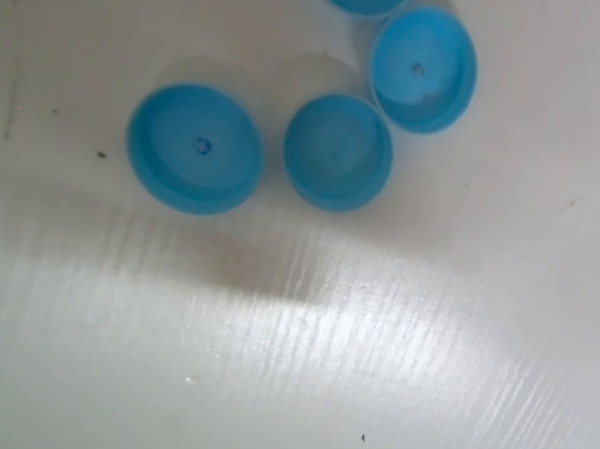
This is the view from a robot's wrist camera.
<question>Measure the spot at pixel <342, 307> to the spot at pixel <205, 113>, straight line.
(1) 0.085 m
(2) 0.040 m
(3) 0.059 m</question>
<answer>3</answer>
<question>If I drew a straight line from the spot at pixel <575, 157> to the spot at pixel <483, 51>, how long would it be?
(1) 0.077 m
(2) 0.042 m</question>
<answer>2</answer>
<question>Tell me how far into the scene the spot at pixel <483, 51> sits, measured from the camera.
(1) 0.196 m
(2) 0.054 m
(3) 0.102 m
(4) 0.374 m</question>
<answer>3</answer>
<question>Which of these two is further from the camera: the spot at pixel <205, 113>, the spot at pixel <525, 384>?
(1) the spot at pixel <525, 384>
(2) the spot at pixel <205, 113></question>
<answer>1</answer>
<question>how far between the spot at pixel <231, 290> and the spot at pixel <525, 384>
(1) 0.065 m
(2) 0.107 m</question>
<answer>2</answer>
<question>What's the depth of the spot at pixel <231, 290> in this frame?
(1) 0.121 m
(2) 0.204 m</question>
<answer>1</answer>
